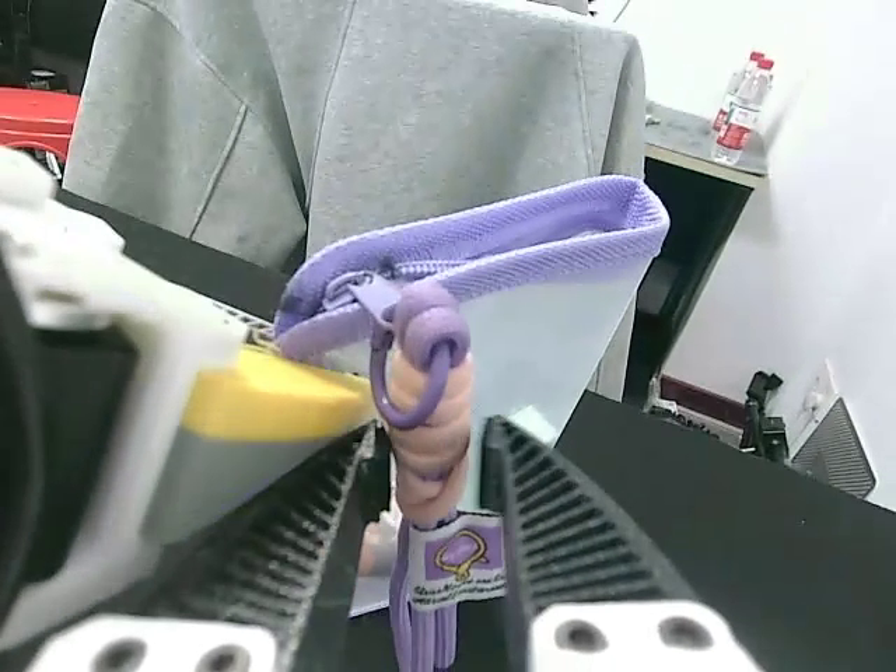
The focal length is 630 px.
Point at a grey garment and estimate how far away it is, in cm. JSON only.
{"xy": [241, 122], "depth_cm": 60.1}
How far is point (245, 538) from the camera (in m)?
0.093
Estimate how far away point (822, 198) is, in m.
1.472
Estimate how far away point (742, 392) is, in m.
1.749
